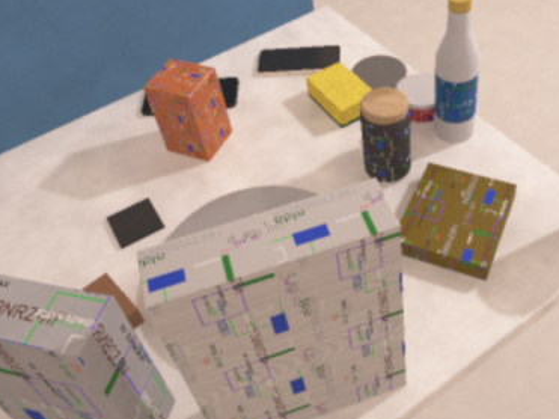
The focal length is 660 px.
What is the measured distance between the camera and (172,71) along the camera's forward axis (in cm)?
95.2

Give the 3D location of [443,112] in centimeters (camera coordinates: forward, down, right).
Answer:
(91.4, -13.7, 23.2)

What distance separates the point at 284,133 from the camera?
1.019m

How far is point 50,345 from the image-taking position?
1.918 feet

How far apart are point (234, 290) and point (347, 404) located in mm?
268

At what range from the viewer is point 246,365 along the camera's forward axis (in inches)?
23.93

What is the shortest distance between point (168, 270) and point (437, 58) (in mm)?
511

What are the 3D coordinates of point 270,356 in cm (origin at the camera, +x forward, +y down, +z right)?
(60.8, 13.0, -0.7)

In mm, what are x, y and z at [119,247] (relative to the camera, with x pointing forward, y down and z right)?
(922, 50, -212)

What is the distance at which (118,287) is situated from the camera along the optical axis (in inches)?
33.16

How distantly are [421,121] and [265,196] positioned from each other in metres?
0.265

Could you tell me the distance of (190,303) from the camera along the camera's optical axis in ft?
1.710

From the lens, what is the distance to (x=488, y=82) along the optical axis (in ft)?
6.300

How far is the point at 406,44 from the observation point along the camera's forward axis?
6.886 feet

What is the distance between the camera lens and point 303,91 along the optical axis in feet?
3.538

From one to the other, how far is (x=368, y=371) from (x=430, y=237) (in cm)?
21.0
